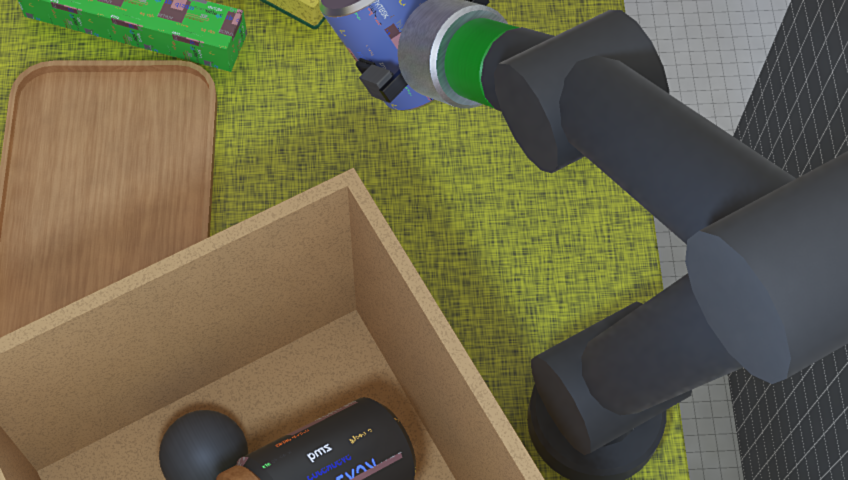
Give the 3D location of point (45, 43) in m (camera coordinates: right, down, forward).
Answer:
(-0.339, -0.176, 1.267)

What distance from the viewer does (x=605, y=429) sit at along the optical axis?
0.99 metres

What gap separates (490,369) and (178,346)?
256 mm

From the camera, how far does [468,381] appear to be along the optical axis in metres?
0.90

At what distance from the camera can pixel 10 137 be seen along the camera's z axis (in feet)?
3.98

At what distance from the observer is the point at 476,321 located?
3.798 feet

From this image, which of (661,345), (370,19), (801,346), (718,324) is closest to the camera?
(801,346)

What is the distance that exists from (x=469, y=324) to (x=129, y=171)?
32.0 centimetres

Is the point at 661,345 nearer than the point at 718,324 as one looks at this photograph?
No

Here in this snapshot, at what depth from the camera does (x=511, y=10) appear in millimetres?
1290

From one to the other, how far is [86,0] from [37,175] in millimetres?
163

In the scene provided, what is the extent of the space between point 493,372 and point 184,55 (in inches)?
15.66

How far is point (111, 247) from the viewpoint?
1.18 m

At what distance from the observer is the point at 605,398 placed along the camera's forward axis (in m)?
0.97

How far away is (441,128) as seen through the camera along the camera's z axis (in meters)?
1.24

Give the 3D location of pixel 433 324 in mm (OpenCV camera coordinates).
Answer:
(6, 55, 919)

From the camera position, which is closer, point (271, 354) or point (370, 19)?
point (370, 19)

